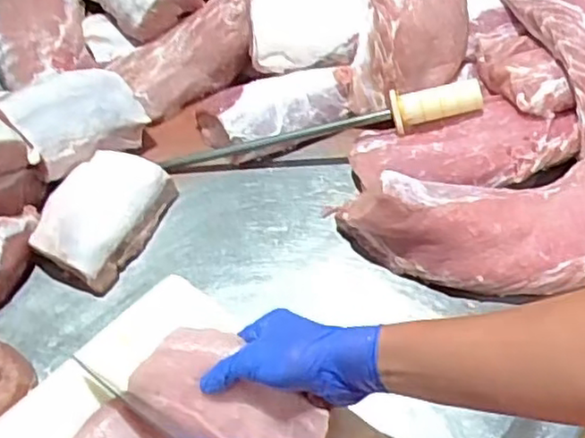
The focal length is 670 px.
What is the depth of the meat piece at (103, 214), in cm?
71.3
